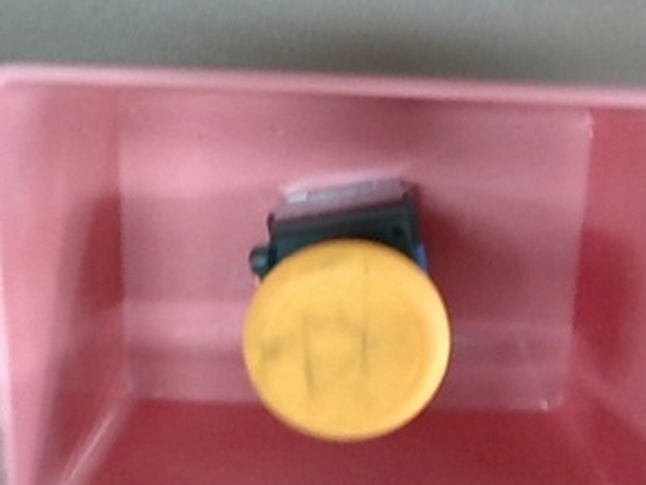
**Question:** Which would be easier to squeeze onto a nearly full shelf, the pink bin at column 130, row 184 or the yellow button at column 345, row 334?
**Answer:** the yellow button

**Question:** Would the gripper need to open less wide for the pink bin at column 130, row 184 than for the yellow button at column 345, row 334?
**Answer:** no

